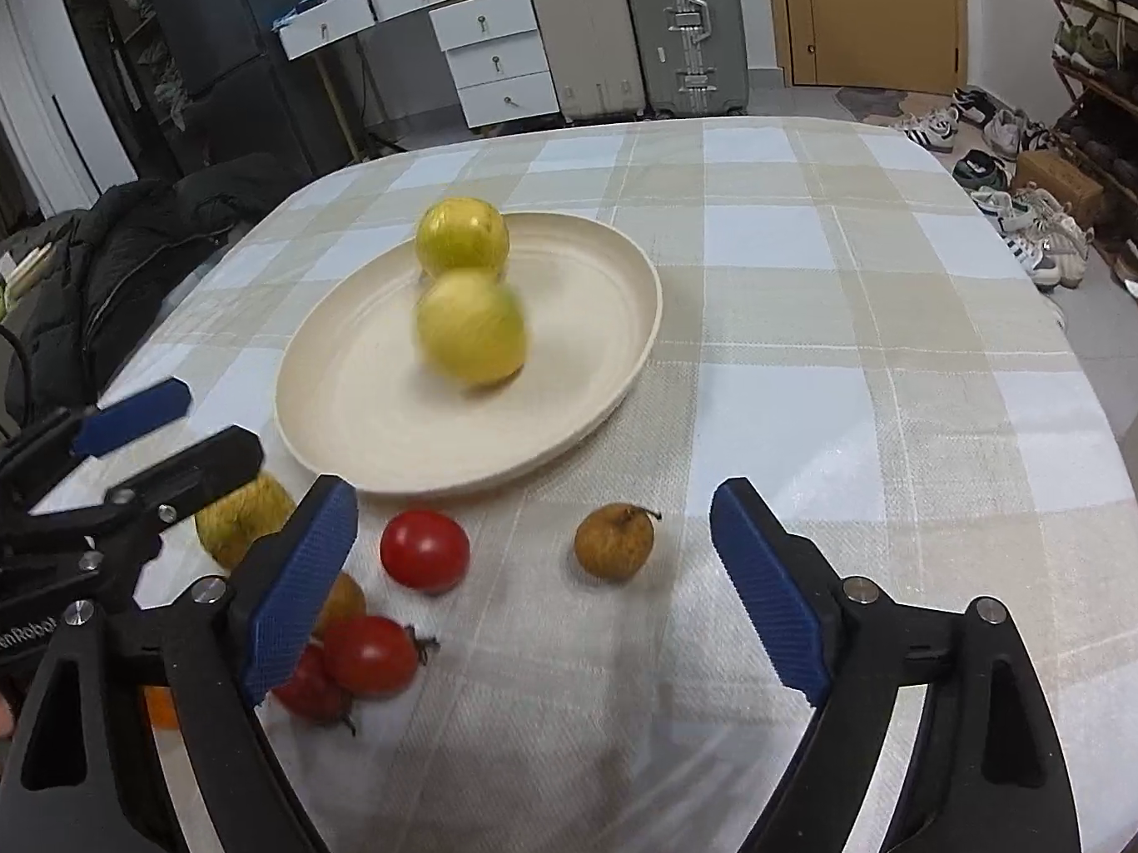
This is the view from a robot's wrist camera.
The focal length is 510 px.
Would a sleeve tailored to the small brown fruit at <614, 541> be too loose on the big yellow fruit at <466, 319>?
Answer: no
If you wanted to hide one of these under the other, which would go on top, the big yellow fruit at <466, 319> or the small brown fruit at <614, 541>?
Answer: the big yellow fruit
